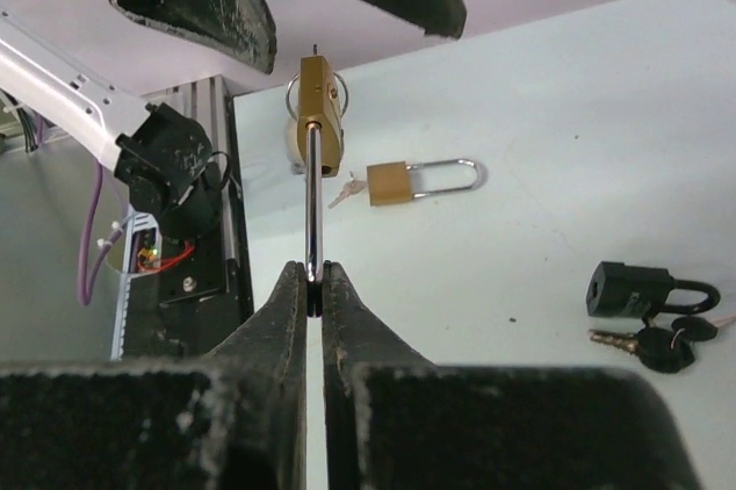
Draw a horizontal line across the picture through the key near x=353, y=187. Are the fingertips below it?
Yes.
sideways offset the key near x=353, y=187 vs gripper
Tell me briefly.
Close to 4.0 cm to the right.
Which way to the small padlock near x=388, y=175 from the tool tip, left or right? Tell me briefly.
It's right for the small padlock near x=388, y=175.
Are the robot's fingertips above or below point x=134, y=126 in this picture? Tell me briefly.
The robot's fingertips appear below point x=134, y=126 in the picture.
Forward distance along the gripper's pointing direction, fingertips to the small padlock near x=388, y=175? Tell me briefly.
The small padlock near x=388, y=175 is 30.4 cm ahead.
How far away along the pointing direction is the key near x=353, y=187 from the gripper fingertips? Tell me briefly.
The key near x=353, y=187: 30.5 cm.
